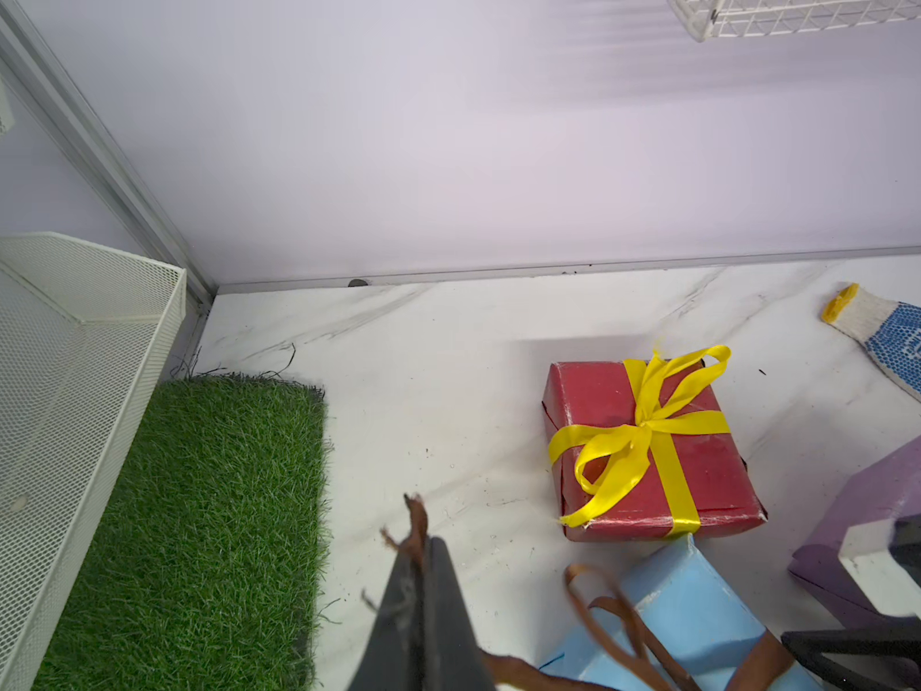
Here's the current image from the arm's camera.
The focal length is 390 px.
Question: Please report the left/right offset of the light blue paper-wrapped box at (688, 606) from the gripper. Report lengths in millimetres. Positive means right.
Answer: 174

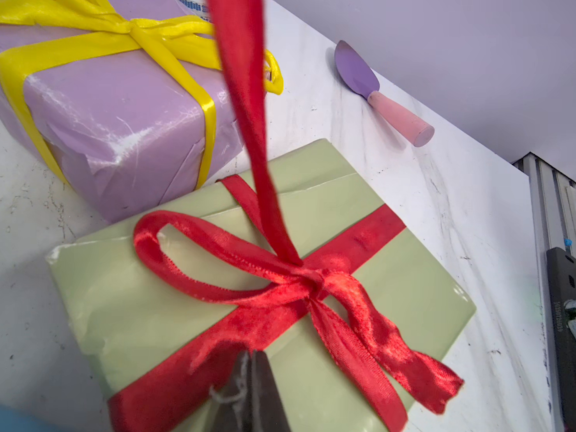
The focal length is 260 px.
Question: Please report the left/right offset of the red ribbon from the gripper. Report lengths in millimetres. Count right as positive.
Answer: -34

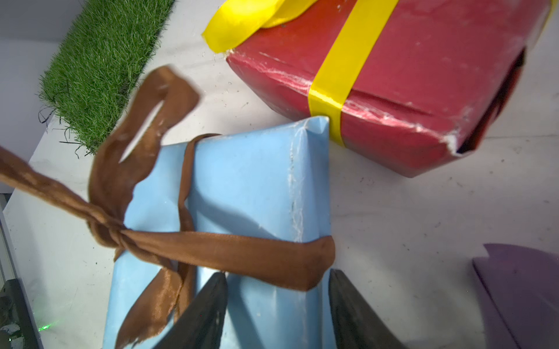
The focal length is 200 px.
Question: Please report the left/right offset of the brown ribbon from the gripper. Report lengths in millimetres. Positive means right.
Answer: 6

